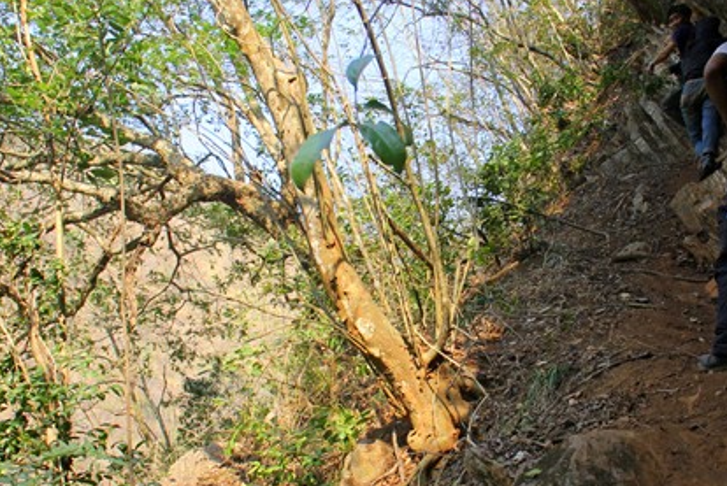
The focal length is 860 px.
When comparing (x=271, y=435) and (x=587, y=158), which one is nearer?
(x=271, y=435)

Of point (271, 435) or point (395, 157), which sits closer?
point (395, 157)

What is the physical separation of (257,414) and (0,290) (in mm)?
4001

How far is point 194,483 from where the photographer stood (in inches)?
369

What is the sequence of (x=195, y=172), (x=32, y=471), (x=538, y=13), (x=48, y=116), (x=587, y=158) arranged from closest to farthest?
(x=32, y=471) → (x=48, y=116) → (x=195, y=172) → (x=587, y=158) → (x=538, y=13)

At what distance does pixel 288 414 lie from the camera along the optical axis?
8232 millimetres

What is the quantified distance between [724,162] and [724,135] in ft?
0.81

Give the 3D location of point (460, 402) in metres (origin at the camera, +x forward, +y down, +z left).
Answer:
(6.32, 1.17, -0.72)

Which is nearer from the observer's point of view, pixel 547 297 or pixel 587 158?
pixel 547 297

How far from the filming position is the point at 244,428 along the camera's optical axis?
843 centimetres

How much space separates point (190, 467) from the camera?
32.0 ft

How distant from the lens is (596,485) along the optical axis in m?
4.11

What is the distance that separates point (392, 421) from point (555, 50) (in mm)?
6862

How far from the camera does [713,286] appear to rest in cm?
660

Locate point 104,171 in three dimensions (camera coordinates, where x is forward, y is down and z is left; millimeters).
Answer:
(6105, -504, 1810)

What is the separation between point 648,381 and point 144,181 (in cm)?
474

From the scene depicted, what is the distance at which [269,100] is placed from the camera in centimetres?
617

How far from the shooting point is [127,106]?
5732 millimetres

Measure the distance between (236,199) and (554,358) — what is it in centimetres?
296

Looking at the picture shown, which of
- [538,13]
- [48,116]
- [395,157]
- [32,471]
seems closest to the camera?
[395,157]

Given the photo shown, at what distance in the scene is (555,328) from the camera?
6700 millimetres

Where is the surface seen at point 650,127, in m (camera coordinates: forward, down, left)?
(8.81, -1.19, -2.96)

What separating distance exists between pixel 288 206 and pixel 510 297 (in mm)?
2278
